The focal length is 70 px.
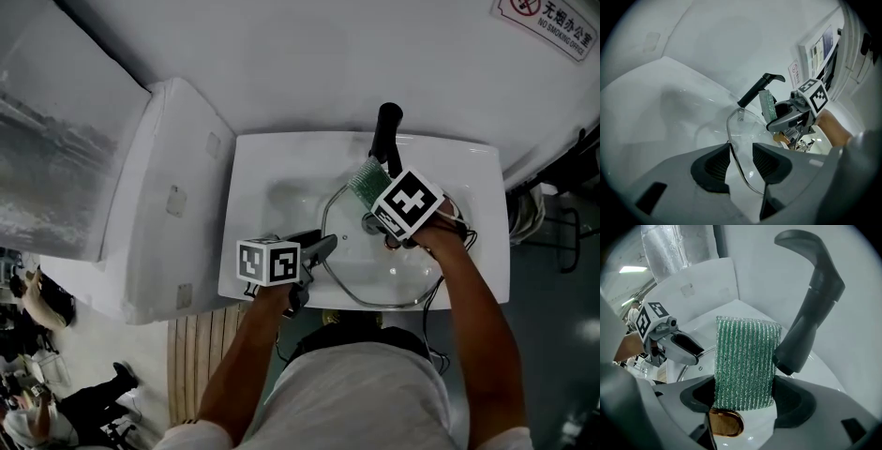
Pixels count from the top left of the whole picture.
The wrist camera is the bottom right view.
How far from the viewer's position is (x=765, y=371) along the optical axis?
0.239 ft

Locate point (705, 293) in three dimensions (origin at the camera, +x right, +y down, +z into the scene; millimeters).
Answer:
(-185, -228, 312)

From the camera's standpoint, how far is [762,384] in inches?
2.74

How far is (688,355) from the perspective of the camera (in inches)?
5.24

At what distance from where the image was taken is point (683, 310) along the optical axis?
30.2cm

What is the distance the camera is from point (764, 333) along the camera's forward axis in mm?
78

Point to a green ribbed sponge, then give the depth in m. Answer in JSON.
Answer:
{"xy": [745, 361], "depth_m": 0.072}

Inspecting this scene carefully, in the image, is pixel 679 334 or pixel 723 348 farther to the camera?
pixel 679 334

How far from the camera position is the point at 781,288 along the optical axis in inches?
6.98

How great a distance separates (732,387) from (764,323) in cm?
8.2

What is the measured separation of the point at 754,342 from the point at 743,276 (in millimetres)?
369

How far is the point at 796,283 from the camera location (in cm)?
13.1

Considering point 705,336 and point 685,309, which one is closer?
point 705,336

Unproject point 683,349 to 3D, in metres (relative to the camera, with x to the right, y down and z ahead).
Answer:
(-0.128, 0.026, 0.134)

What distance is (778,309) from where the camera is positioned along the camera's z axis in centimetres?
22.5

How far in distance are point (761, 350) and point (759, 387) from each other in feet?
0.14

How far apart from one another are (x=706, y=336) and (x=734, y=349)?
218mm

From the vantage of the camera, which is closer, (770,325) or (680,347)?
(770,325)
